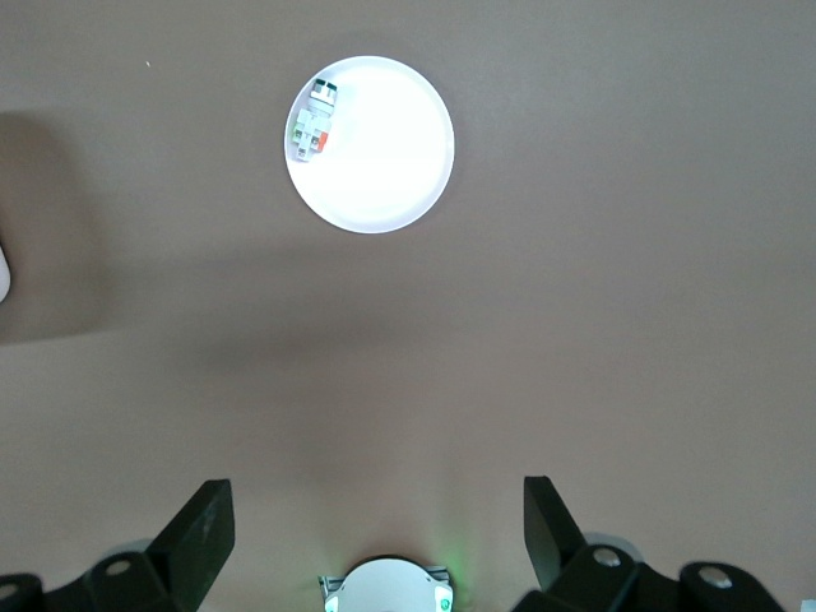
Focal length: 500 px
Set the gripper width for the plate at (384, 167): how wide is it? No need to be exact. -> 18 cm
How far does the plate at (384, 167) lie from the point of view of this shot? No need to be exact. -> 55 cm
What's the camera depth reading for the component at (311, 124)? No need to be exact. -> 51 cm
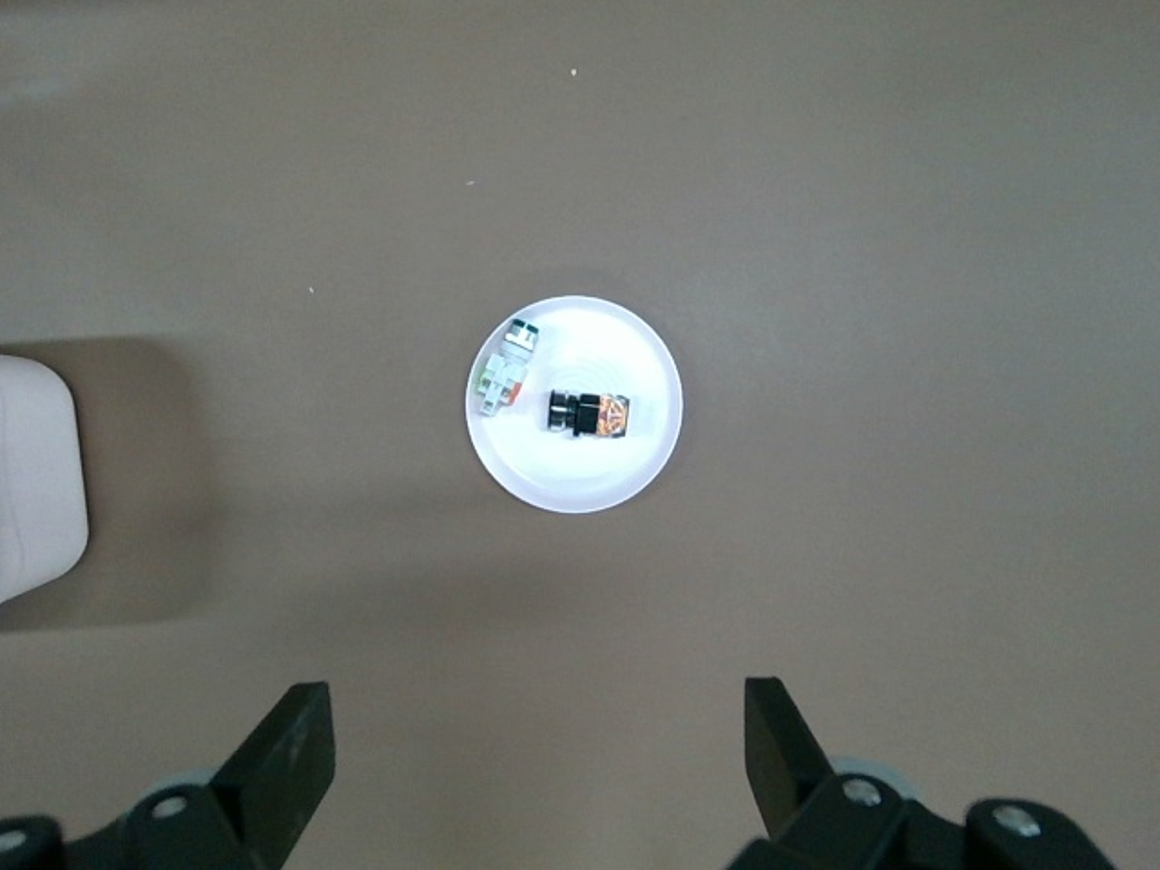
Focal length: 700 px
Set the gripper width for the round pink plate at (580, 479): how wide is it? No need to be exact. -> 19 cm
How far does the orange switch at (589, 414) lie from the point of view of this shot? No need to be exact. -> 59 cm
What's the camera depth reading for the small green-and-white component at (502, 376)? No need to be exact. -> 58 cm
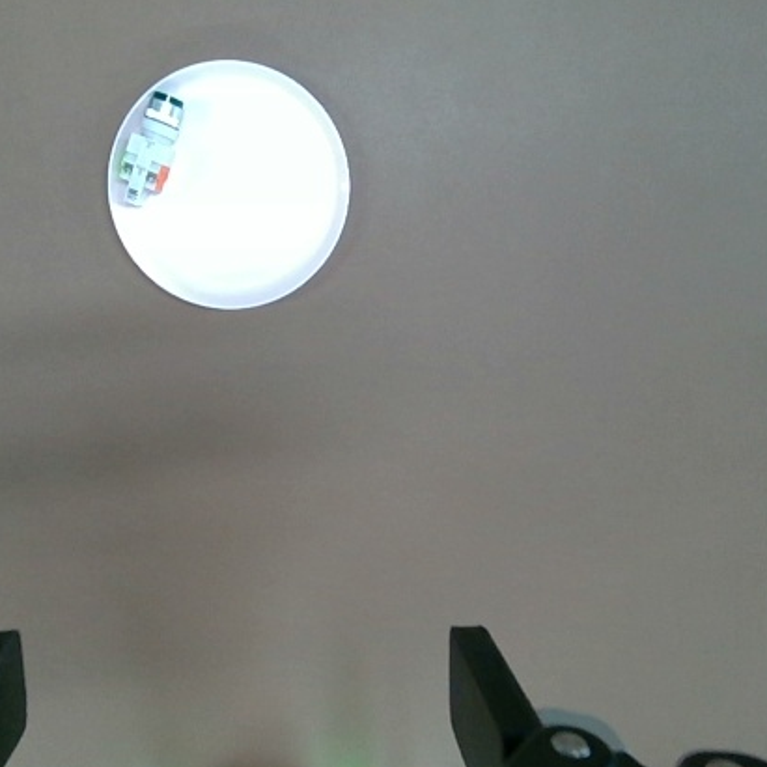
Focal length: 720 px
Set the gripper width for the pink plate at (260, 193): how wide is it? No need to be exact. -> 18 cm
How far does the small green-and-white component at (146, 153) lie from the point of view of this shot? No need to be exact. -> 52 cm
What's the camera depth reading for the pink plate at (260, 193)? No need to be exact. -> 57 cm
